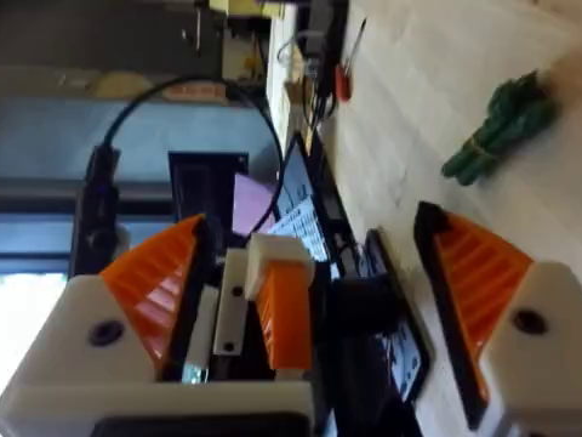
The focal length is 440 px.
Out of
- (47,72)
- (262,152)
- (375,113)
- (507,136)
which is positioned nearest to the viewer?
(507,136)

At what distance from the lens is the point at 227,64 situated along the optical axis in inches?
191.90

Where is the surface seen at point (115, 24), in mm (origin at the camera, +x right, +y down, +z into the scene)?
(-2001, -2217, 5106)

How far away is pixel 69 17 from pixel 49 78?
72.51 inches

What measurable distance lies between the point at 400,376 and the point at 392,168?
23.1 cm

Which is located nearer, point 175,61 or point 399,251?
point 399,251

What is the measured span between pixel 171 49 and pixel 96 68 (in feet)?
2.845

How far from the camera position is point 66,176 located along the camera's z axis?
3.874 metres

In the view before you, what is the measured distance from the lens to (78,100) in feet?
11.614

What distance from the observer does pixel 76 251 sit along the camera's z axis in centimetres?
33.2

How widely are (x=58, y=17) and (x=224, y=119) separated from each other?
2.938 m

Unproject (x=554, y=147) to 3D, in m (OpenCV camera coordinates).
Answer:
(0.159, -0.043, 0.264)

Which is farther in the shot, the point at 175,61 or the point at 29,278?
the point at 175,61

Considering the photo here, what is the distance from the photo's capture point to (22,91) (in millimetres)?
3556

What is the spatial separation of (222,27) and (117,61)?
1.256m

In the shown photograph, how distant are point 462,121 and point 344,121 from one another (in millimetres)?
385

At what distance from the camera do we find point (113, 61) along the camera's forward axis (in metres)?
4.530

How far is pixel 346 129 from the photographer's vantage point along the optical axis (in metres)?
0.728

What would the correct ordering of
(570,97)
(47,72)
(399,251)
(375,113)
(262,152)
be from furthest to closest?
(47,72) → (262,152) → (375,113) → (399,251) → (570,97)

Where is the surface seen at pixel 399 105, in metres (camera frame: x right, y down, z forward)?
(0.124, -0.130, 0.502)

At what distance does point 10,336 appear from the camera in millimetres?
3609

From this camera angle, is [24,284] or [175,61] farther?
[175,61]

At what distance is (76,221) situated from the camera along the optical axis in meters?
0.338
